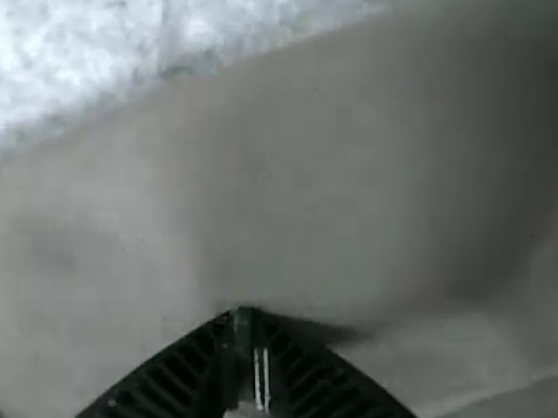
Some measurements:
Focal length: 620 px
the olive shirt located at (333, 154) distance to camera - 10.8 cm
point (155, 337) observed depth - 12.6 cm
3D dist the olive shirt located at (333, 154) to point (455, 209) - 2.5 cm
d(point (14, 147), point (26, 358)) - 4.6 cm
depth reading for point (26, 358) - 12.7 cm
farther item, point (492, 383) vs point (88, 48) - Point (492, 383)
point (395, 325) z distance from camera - 12.5 cm
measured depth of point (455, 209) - 11.3 cm
